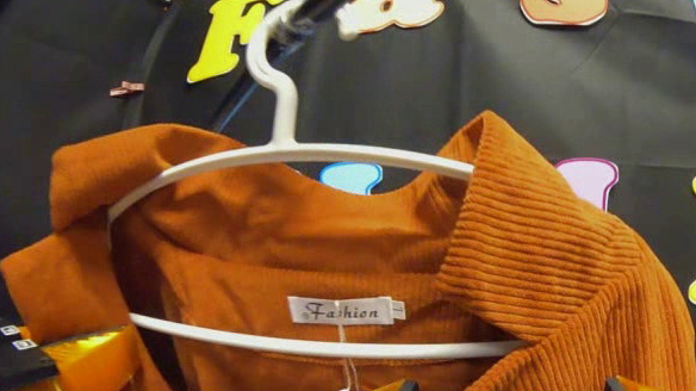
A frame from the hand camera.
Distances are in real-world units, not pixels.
Measured point to point, the spot at pixel 333,7 and the spot at pixel 445,161 are 98 mm apart.
Measured point to point, the spot at pixel 678,50 and the spot at pixel 480,237 are 805 mm apart.
The spot at pixel 519,241 lies at roughly 125 mm from the camera.
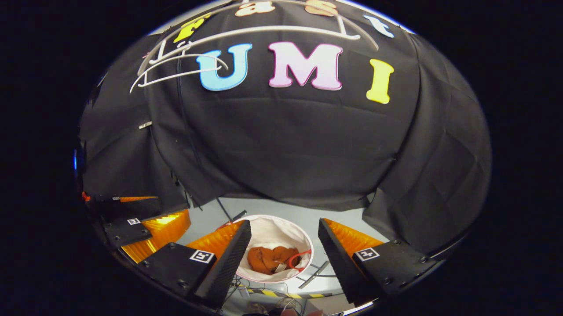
Measured point to point, the spot at pixel 206,145 and the spot at pixel 268,137 are 402 mm apart.
Measured point to point, the spot at pixel 270,59 and the spot at pixel 285,192 are 1020 mm apart.
The spot at pixel 268,137 lies at roughly 779 mm from the camera.
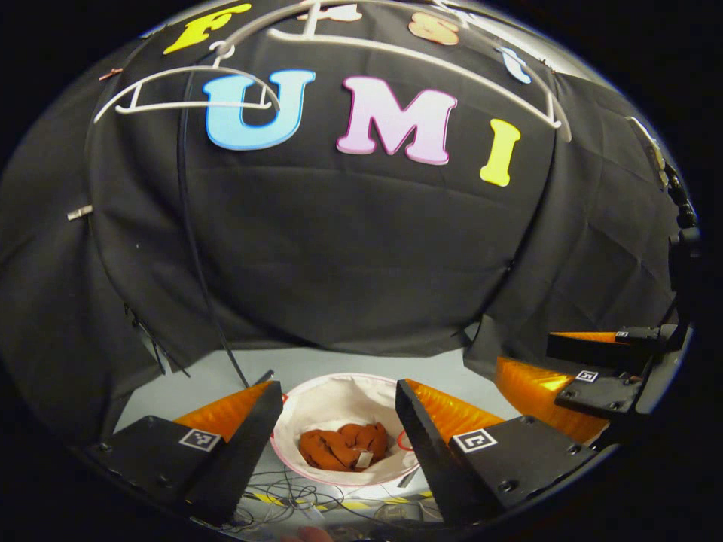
Measured point to point, the spot at pixel 239,213 and the spot at pixel 343,312 are 571 mm apart.
Measured point to point, the spot at pixel 260,117 and the spot at pixel 502,284 are 1238 mm apart.
The spot at pixel 502,284 lies at roughly 1037 mm from the camera.
